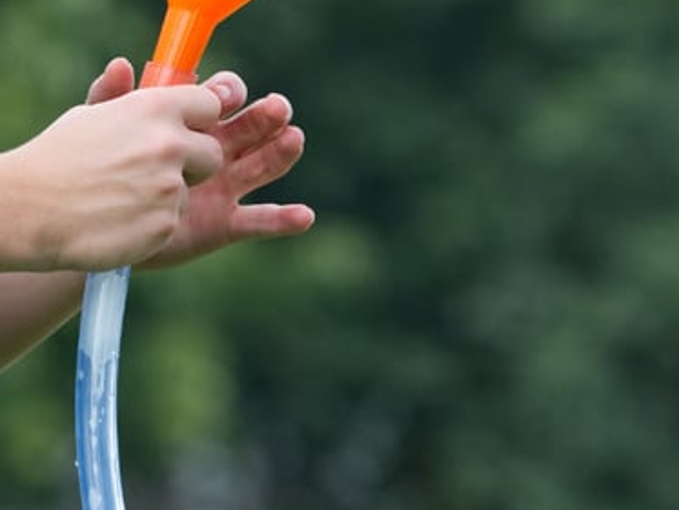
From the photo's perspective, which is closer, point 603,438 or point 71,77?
point 71,77

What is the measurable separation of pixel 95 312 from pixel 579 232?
35.0 metres

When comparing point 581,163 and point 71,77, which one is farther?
point 581,163

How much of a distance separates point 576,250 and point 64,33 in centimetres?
1140

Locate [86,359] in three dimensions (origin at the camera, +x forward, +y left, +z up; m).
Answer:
(5.66, 0.29, -0.12)

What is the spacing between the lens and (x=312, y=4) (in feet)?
131

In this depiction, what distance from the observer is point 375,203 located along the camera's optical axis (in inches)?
1682

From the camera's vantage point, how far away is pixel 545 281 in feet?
133

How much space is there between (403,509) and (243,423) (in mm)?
4887

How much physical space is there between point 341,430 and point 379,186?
3118mm

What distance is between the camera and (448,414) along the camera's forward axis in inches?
1693

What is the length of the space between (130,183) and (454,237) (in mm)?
36512

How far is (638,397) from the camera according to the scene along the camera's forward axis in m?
40.2

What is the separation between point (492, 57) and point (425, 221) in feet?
5.85

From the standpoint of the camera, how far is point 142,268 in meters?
5.80

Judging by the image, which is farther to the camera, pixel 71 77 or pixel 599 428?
pixel 599 428

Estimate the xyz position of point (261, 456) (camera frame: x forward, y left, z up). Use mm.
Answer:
(46774, 753, -1936)

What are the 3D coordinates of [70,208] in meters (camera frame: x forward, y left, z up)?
(4.71, 0.26, 0.04)

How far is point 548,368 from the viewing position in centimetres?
3920

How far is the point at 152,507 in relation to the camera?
154 feet

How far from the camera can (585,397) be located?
39161 mm
